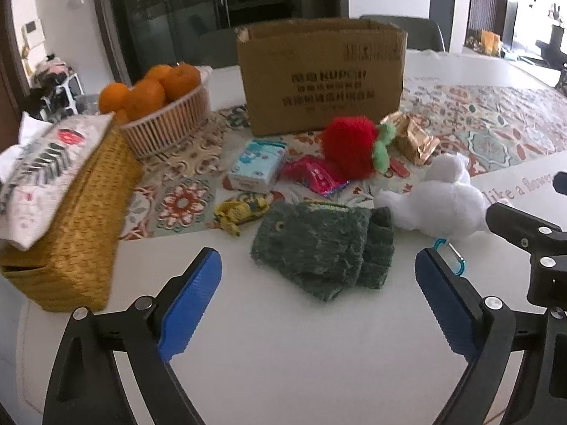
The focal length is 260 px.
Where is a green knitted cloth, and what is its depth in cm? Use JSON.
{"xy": [325, 251], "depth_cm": 20.8}
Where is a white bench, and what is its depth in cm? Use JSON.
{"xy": [300, 355], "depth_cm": 17.0}
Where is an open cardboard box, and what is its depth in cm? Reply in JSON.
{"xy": [321, 79], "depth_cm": 33.1}
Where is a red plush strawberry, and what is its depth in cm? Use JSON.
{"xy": [350, 150], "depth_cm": 28.4}
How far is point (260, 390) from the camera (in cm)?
14.7
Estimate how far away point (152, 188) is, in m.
0.315
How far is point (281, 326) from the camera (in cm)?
18.8
